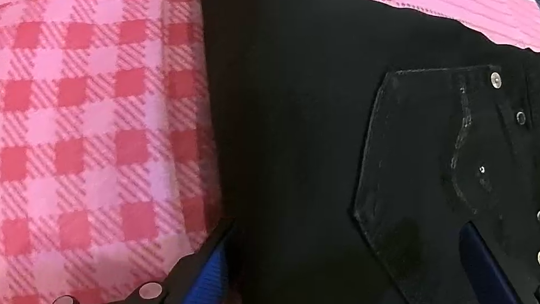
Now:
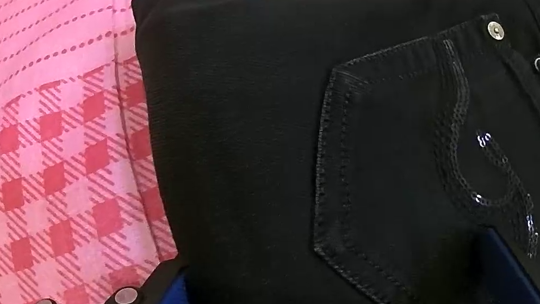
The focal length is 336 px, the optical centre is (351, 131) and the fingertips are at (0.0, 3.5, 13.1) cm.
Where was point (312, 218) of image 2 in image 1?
[355, 189]
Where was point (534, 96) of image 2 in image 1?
[513, 139]
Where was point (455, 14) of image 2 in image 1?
[471, 57]
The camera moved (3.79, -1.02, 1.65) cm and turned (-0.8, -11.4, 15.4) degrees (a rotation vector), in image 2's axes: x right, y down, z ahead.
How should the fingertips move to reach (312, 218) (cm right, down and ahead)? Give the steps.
Match in image 1: (355, 189)
Lens distortion: small
Corrected for the turn = (355, 189) rotated by (0.8, 11.4, -15.4) degrees = (437, 173)
Parallax in x = 437 - 312 = 125 px
Pixels from centre = 437 - 351 = 86 px
Depth = (focal length * move right - pixels from centre * move ahead) / parallax = (336 * 3.79 - 86 * 1.65) / 125 = (1273.44 - 141.9) / 125 = 1131.54 / 125 = 9.1 cm
Right of the camera = (x - centre x) * depth / focal length = (312 - 351) * 9.1 / 336 = -1.1 cm
Down from the camera = (y - centre y) * depth / focal length = (218 - 131) * 9.1 / 336 = 2.4 cm
From the fingertips = (right, down, depth) - fingertips = (-1.1, 2.4, 9.1) - (0.0, 3.5, 13.1) = (-1.1, -1.1, -4.0) cm
Between the fingers? no
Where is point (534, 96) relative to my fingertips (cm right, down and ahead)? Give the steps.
Match in image 1: (513, 139)
Lens distortion: large, but it has little effect on this depth
Corrected for the turn = (513, 139) rotated by (0.8, 11.4, -15.4) degrees = (600, 76)
Parallax in x = 600 - 534 = 66 px
Pixels from centre = 600 - 351 = 249 px
Depth = (focal length * move right - pixels from centre * move ahead) / parallax = (336 * 3.79 - 249 * 1.65) / 66 = (1273.44 - 410.85) / 66 = 862.59 / 66 = 13.1 cm
Right of the camera: about 8.1 cm
Down from the camera: about -1.5 cm
From the fingertips = (right, down, depth) - fingertips = (8.1, -1.5, 13.1) - (0.0, 3.5, 13.1) = (8.1, -5.0, 0.0) cm
Between the fingers? no
